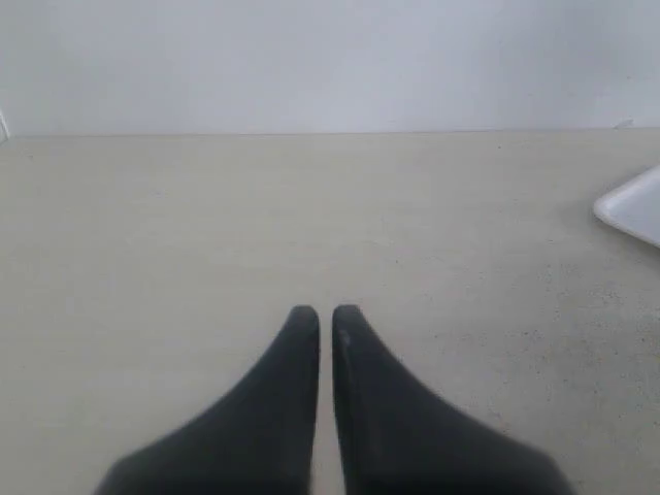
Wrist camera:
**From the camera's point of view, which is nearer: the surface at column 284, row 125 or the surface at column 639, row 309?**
Closer: the surface at column 639, row 309

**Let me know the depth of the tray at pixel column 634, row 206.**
Around 48.5 cm.

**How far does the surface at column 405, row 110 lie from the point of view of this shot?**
64.1 cm.

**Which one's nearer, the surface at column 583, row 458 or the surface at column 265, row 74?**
It looks like the surface at column 583, row 458 is nearer.

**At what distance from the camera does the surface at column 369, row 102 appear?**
Around 63.8 cm.

